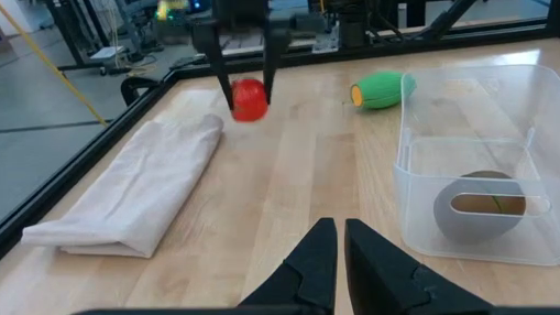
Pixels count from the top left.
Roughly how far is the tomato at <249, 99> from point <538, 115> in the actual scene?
294 millimeters.

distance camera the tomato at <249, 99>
403 millimeters.

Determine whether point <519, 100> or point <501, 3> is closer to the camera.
Point <519, 100>.

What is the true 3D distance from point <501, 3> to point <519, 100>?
578 millimeters.

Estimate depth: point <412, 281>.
64 millimeters.

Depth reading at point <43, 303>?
302 millimeters.

